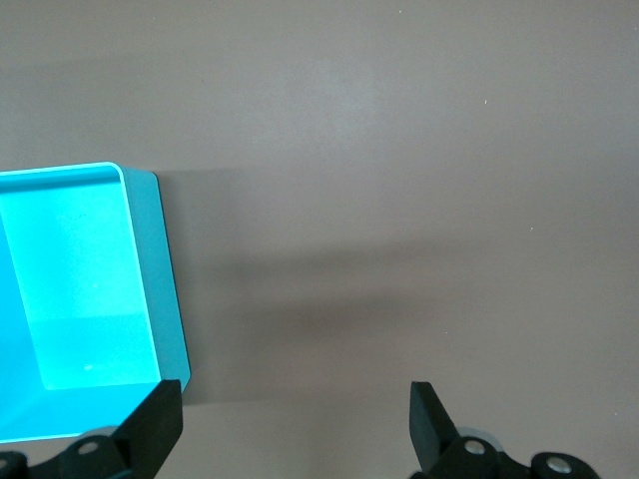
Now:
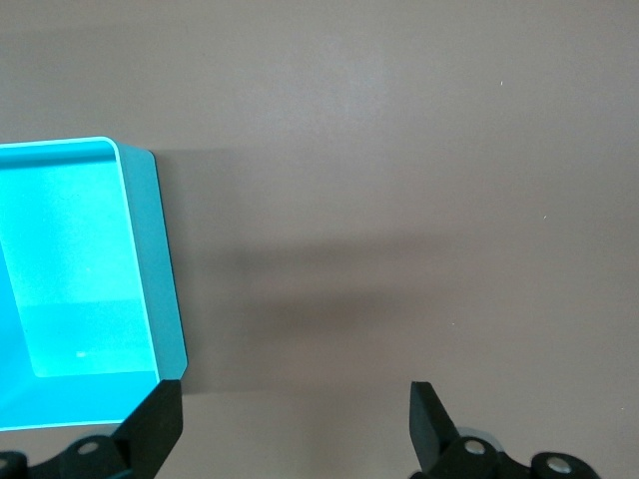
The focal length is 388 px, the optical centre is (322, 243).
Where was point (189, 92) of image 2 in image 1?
[188, 116]
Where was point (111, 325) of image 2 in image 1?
[117, 339]
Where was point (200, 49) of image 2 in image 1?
[198, 75]
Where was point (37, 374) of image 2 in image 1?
[47, 387]
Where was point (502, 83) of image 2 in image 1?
[486, 101]
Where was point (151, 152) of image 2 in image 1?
[154, 173]
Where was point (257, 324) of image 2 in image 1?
[256, 335]
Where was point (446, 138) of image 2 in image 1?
[434, 154]
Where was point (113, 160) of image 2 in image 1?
[117, 181]
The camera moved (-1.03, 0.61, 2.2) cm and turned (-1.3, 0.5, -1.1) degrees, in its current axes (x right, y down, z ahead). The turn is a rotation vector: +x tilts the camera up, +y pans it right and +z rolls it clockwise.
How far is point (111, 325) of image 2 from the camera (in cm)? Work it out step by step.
In image 1: (117, 339)
Lens distortion: small
Without the rotation = (117, 339) rotated by (1.3, -0.5, 1.1) degrees = (112, 326)
Shift in x = 112 - 111 = 1 px, too small to triangulate
Depth by eye ≈ 53.0 cm
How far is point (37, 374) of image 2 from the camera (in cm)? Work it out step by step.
In image 1: (47, 387)
Lens distortion: small
Without the rotation = (47, 387) rotated by (1.3, -0.5, 1.1) degrees = (41, 373)
Shift in x = 41 - 37 = 4 px, too small to triangulate
Depth by eye ≈ 54.3 cm
